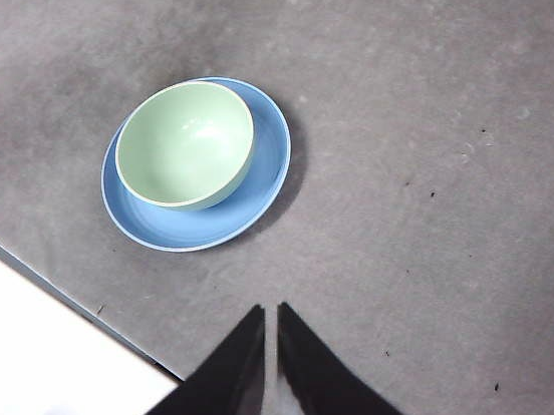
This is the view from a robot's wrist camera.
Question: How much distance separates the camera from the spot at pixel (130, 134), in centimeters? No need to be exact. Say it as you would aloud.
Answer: forty-five centimetres

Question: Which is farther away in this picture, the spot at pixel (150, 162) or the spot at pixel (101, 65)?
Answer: the spot at pixel (101, 65)

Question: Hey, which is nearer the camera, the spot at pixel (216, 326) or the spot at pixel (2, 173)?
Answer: the spot at pixel (216, 326)

